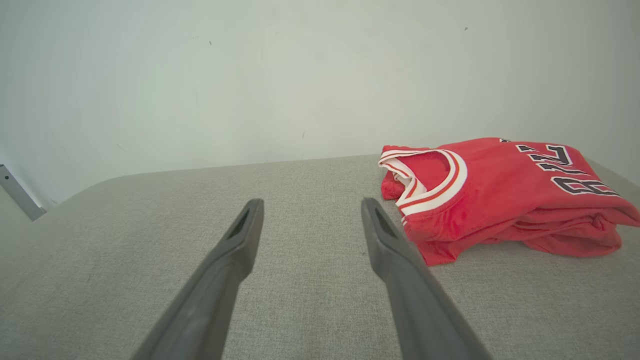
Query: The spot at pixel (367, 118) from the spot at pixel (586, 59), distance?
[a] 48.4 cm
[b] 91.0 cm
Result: a
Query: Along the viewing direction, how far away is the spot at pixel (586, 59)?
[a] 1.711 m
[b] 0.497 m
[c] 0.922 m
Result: b
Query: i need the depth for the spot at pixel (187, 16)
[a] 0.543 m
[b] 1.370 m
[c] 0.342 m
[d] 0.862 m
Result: a
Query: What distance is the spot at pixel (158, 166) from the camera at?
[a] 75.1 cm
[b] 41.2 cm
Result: a
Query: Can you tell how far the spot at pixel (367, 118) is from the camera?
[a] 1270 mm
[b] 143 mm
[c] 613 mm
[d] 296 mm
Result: c
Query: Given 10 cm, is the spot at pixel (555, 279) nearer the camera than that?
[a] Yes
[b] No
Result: b
